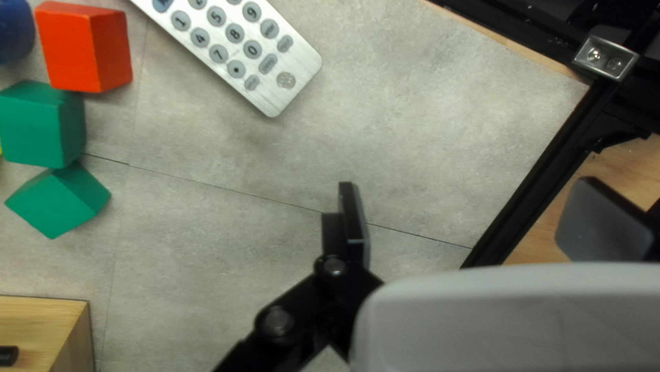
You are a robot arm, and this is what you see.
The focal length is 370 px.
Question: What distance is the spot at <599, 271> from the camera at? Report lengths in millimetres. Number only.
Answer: 80

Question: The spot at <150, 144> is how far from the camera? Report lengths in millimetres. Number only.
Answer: 250

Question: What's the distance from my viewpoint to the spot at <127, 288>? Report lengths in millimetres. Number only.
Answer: 314

